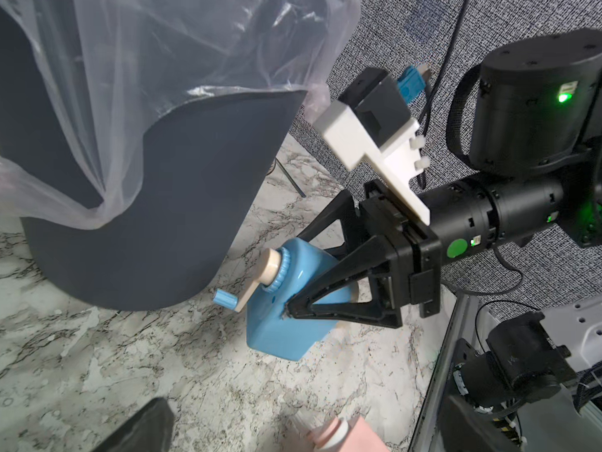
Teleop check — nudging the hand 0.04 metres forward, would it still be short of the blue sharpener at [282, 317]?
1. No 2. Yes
2
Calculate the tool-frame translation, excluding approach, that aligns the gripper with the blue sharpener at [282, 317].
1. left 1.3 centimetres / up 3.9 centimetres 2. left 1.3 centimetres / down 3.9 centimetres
2
